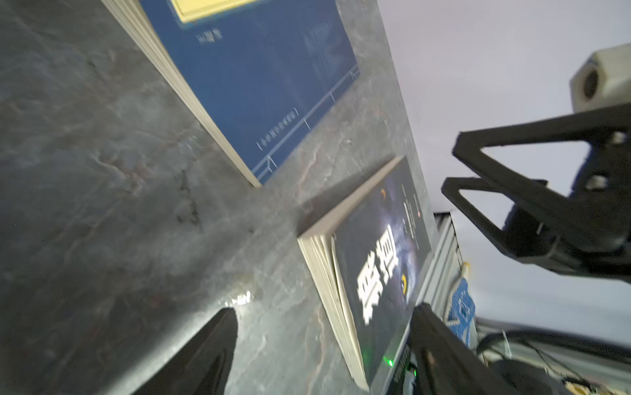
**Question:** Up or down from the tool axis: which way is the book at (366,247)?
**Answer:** The gripper should go down.

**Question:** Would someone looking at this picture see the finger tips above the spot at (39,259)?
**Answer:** No.

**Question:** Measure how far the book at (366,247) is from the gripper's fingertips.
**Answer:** That's about 119 millimeters.

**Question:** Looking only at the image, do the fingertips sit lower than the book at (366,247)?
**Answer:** Yes.

